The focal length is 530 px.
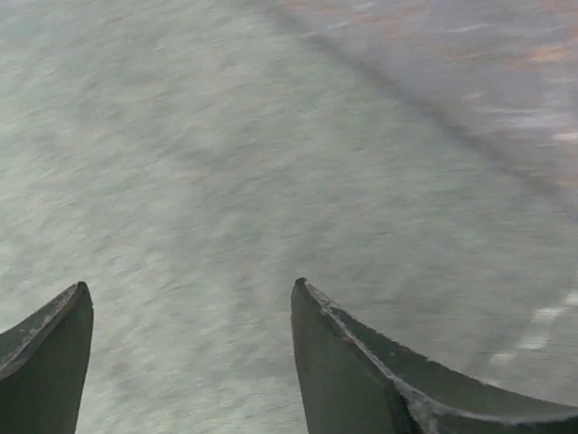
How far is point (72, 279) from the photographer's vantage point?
246 mm

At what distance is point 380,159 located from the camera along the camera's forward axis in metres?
0.227

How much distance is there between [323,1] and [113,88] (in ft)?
0.340

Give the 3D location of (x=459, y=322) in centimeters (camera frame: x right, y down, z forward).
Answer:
(6.4, 4.1, 21.7)

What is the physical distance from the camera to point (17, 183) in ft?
0.839

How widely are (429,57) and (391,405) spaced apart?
0.594 ft

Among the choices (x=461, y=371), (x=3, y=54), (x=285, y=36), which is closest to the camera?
(x=461, y=371)

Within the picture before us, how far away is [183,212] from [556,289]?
5.90 inches

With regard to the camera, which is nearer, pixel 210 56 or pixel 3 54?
pixel 210 56

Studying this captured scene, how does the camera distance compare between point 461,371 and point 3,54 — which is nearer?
point 461,371

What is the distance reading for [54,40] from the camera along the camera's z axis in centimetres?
25.8

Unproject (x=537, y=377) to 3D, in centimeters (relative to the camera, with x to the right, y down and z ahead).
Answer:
(9.0, 5.9, 21.1)

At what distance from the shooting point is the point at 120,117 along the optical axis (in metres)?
0.248

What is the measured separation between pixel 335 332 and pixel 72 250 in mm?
182

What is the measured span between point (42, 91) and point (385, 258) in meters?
0.185

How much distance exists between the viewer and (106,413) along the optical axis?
0.237 m

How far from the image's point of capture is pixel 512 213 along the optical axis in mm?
217

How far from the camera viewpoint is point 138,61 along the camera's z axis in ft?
0.817

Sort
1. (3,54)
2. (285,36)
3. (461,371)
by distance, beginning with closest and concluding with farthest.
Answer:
1. (461,371)
2. (285,36)
3. (3,54)

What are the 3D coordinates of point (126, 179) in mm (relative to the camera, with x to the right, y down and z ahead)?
(-77, -18, 245)

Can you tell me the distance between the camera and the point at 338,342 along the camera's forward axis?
103 mm

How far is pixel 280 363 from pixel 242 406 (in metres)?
0.026
